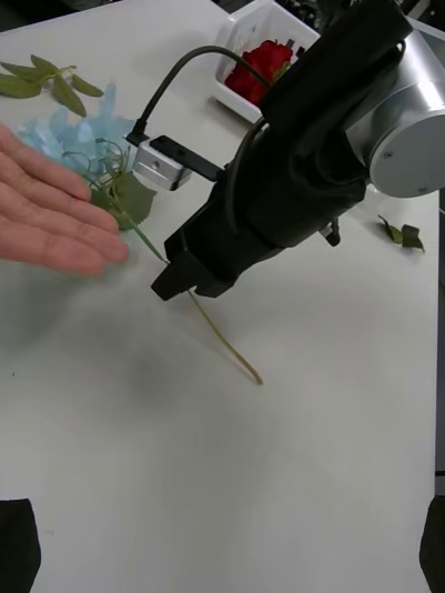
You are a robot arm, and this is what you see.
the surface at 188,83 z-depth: 71.2 cm
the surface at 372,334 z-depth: 55.4 cm
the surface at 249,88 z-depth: 70.5 cm
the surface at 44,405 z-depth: 33.1 cm
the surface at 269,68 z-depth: 72.7 cm
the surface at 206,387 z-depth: 40.3 cm
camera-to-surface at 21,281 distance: 38.1 cm
